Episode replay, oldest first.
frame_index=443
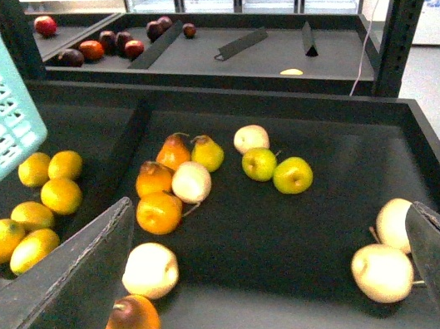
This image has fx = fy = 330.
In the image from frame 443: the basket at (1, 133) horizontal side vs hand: left
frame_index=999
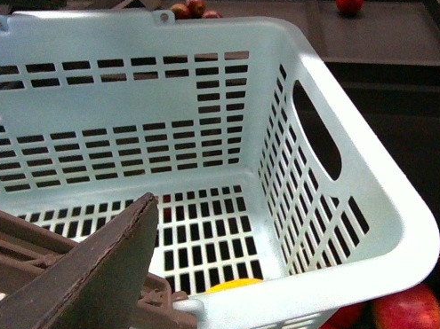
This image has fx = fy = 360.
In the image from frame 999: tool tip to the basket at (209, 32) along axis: 10 inches
